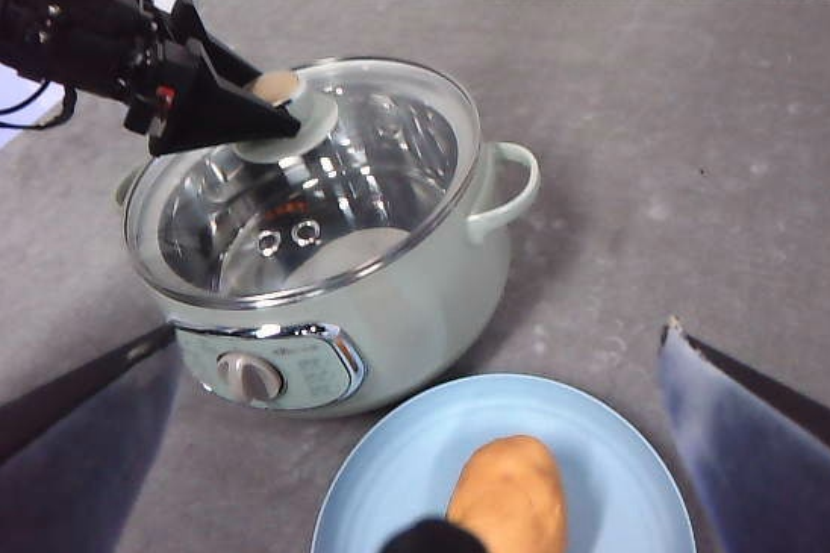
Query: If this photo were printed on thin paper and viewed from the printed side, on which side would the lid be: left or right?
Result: left
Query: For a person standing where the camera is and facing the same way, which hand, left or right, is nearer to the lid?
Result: left
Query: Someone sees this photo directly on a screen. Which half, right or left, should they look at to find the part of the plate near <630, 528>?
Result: right
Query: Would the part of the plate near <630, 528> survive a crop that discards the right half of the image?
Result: no
